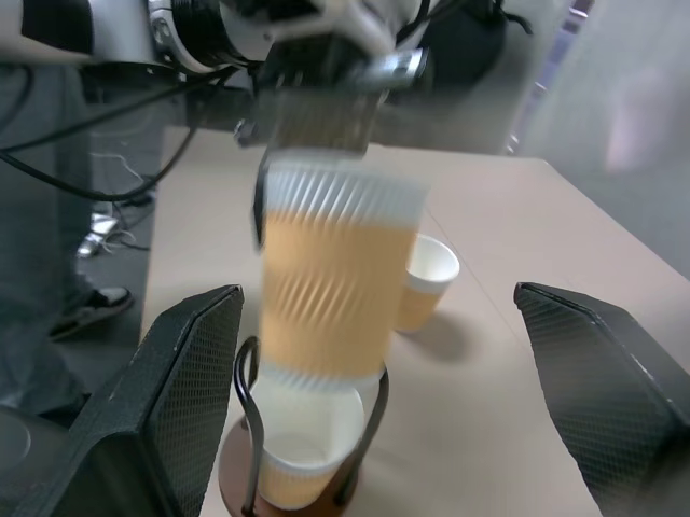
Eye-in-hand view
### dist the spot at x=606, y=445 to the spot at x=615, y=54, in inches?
around 43.2 in

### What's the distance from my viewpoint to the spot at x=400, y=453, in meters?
around 0.345 m

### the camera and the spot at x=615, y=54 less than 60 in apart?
yes

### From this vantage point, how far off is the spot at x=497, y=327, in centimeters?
around 48.5 cm

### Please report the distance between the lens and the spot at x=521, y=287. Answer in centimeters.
around 10.2 cm

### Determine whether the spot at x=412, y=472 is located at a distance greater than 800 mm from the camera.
no

